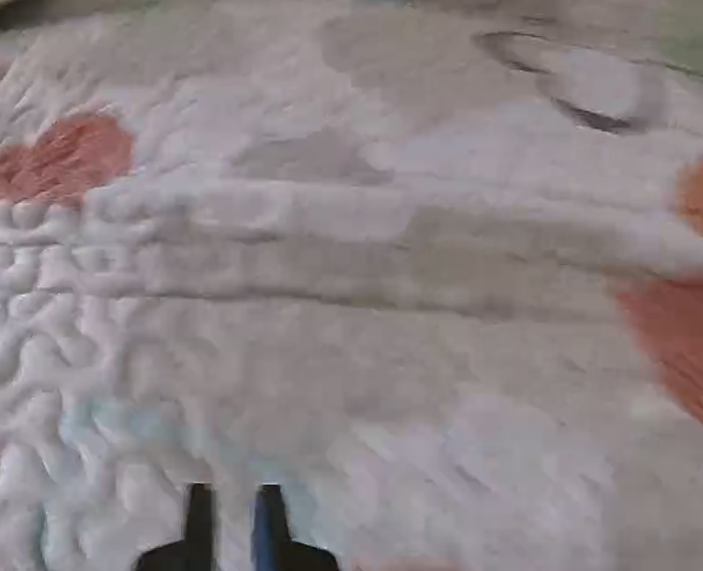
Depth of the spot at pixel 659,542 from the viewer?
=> It's 6.9 in away.
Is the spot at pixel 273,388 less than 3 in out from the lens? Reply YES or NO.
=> NO
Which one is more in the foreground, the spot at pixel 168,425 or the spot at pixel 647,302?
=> It looks like the spot at pixel 168,425 is nearer.
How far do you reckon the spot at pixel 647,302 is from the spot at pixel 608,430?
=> My estimate is 2.3 in.
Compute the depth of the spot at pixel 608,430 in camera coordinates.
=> 7.8 in or so.
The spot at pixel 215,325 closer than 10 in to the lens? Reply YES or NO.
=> YES
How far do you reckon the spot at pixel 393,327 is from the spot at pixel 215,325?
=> I'd say 2.7 in.
